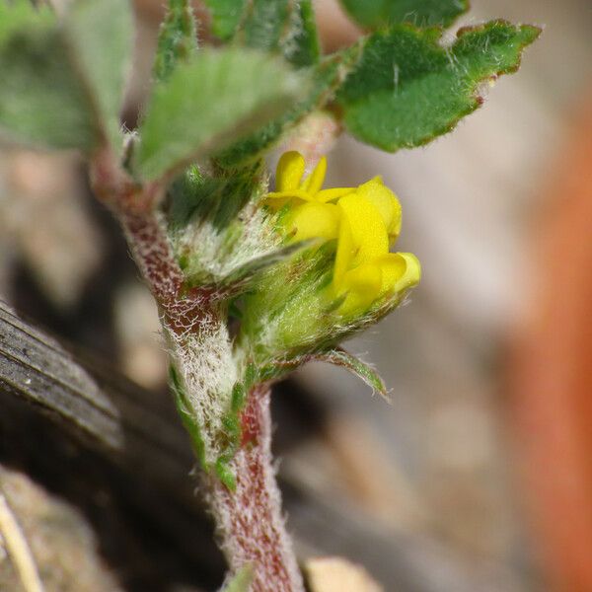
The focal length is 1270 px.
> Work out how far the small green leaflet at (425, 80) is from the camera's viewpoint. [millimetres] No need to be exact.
44 mm
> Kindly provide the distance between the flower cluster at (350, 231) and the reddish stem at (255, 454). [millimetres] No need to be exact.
9 mm
